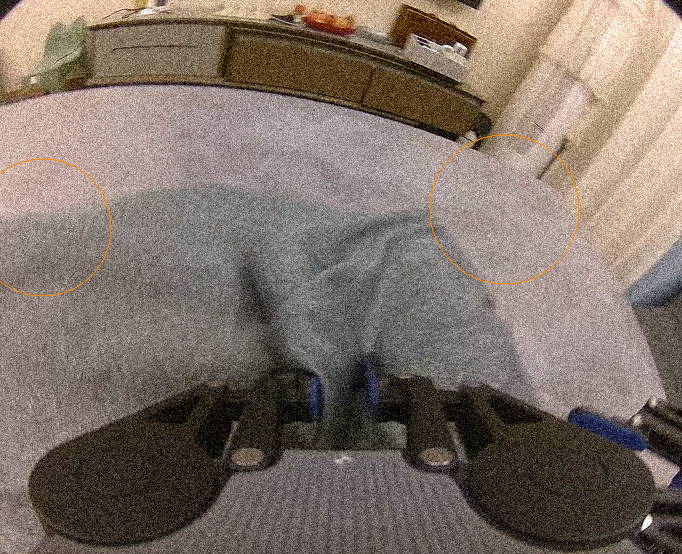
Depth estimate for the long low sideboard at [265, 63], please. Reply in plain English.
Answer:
That's 96.1 centimetres.
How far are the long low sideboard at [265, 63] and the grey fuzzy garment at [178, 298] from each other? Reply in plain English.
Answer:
That's roughly 119.8 centimetres.
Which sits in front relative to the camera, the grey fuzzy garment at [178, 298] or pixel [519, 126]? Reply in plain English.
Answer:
The grey fuzzy garment at [178, 298], by the look of it.
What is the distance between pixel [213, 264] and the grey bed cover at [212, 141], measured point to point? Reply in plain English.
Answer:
I get 17.7 centimetres.
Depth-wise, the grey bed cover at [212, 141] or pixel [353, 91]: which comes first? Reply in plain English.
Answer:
the grey bed cover at [212, 141]
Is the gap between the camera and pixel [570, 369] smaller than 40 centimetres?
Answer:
Yes
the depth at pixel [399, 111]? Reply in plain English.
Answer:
It's about 119.7 centimetres away.
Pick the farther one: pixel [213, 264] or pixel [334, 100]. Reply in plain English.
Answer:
The farther one is pixel [334, 100].
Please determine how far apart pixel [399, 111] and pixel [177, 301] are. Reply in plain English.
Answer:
Just about 133.4 centimetres.
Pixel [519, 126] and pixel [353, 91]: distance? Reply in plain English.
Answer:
That's roughly 88.0 centimetres.
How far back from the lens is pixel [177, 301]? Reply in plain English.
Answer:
14.7 centimetres, roughly.
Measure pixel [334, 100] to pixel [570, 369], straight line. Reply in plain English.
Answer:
My estimate is 124.8 centimetres.
